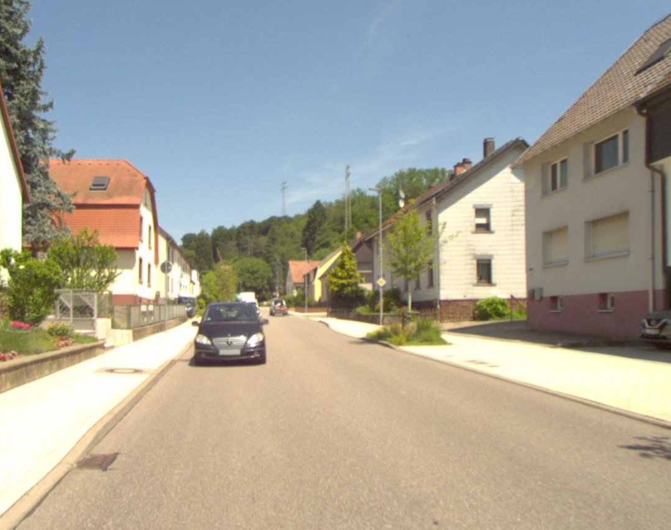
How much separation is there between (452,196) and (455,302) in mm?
6143

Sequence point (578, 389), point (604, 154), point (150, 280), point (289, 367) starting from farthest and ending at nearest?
point (150, 280) > point (604, 154) > point (289, 367) > point (578, 389)

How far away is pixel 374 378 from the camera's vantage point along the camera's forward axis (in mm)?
11843

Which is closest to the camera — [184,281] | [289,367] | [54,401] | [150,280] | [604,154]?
[54,401]

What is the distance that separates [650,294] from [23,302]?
56.3 feet

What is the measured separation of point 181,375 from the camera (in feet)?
40.4

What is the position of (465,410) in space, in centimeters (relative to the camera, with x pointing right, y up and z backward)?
(179, -216, -863)

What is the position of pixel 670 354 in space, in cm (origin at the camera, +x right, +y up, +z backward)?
(811, -234, -1593)

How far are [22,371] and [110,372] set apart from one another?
3.17 m

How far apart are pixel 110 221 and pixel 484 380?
2804 centimetres

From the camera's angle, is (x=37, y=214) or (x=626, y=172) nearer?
(x=626, y=172)

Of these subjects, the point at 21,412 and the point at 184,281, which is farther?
the point at 184,281

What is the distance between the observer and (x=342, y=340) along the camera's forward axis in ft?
74.9

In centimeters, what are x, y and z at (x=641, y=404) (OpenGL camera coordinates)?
(433, -211, -918)

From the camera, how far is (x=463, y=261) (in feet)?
114

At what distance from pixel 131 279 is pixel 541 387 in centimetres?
2799

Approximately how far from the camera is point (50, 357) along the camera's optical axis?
1039 centimetres

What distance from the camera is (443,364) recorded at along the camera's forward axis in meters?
14.1

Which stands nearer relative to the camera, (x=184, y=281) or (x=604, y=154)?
(x=604, y=154)

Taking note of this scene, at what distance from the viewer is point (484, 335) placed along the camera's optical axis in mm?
23304

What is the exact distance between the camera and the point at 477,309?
31.7 meters

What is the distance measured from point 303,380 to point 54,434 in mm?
6181

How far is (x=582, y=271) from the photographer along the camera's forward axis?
21.5 metres
